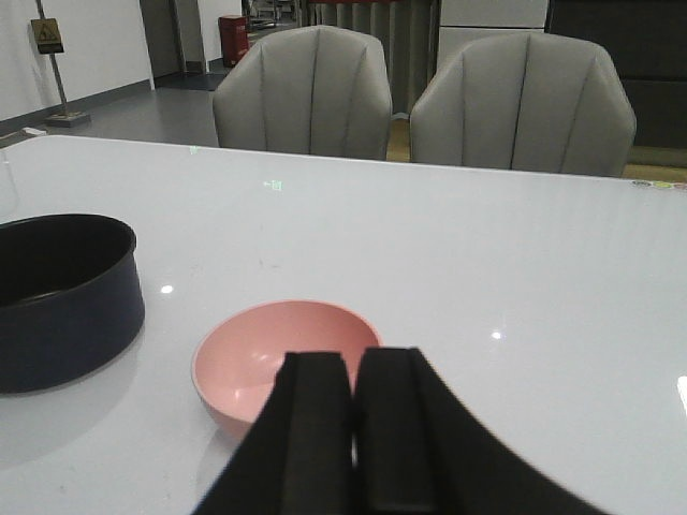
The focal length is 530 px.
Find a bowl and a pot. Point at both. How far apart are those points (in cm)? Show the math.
Bowl: pixel (258, 349), depth ≈ 41.6 cm
Pot: pixel (59, 295), depth ≈ 39.7 cm
Gap in the image plane ≈ 15.1 cm
Depth gap = 41.6 − 39.7 = 1.9 cm
Distance = √(gap in the image plane² + depth gap²) = √(15.1² + 1.9²) = 15.2 cm
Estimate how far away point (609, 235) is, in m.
0.646
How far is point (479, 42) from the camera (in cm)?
122.2
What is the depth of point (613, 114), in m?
1.060
